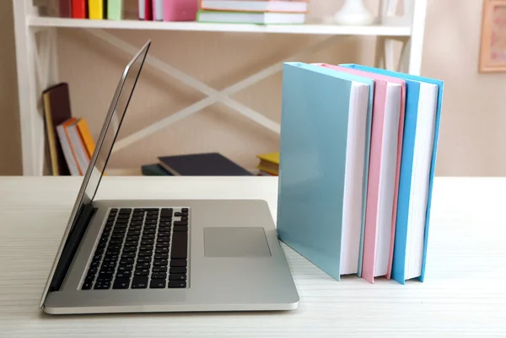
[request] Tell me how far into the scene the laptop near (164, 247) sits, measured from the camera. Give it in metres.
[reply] about 0.987 m
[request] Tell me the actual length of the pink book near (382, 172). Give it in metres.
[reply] about 0.207 m
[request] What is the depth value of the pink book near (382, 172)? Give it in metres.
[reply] about 0.918 m
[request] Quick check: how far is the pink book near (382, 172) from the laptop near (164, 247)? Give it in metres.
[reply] about 0.249 m
